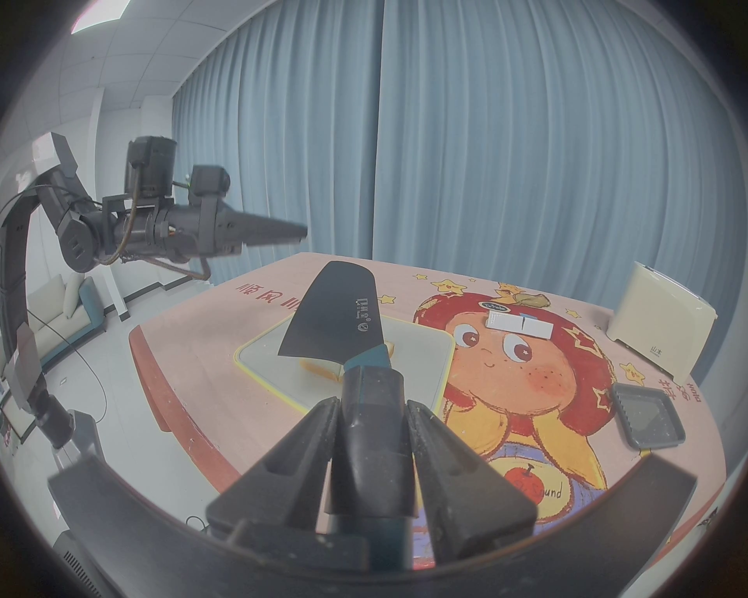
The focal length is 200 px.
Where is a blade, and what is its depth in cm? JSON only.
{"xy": [336, 312], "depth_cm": 12.9}
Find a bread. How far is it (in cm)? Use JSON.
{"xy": [319, 366], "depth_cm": 21.7}
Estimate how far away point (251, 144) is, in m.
1.108
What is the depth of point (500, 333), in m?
0.292
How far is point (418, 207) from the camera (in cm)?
91.9
